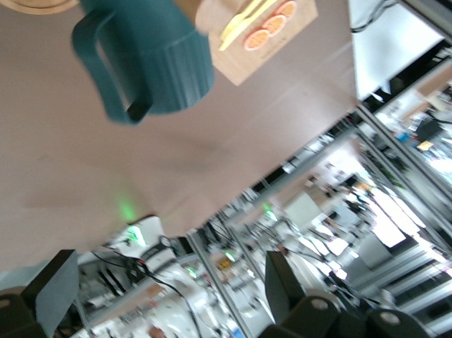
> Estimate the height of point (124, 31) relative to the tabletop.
0.235 m
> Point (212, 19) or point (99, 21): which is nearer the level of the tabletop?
point (99, 21)
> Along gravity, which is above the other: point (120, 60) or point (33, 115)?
point (120, 60)
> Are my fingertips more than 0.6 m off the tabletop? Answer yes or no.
no
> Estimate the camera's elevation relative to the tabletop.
0.385 m
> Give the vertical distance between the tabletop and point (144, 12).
0.240 m
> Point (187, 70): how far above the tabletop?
0.259 m
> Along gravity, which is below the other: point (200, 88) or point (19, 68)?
point (19, 68)
